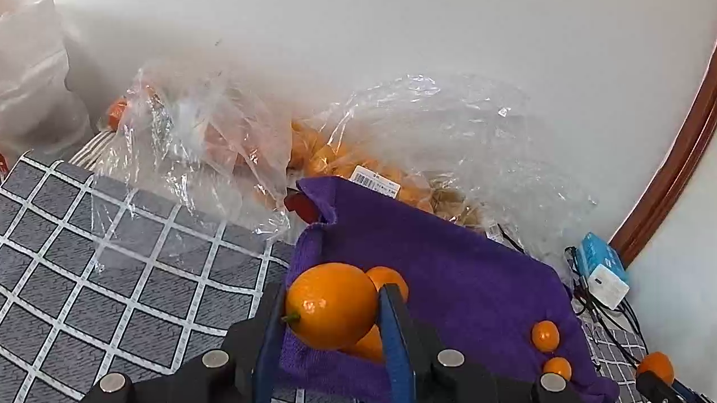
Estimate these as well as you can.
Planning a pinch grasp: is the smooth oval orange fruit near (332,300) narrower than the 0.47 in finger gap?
nope
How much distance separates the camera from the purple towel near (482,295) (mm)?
347 mm
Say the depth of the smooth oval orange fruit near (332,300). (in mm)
104 mm
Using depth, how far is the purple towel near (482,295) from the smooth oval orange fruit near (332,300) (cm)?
30.3 cm
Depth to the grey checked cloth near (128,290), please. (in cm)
20.8 cm
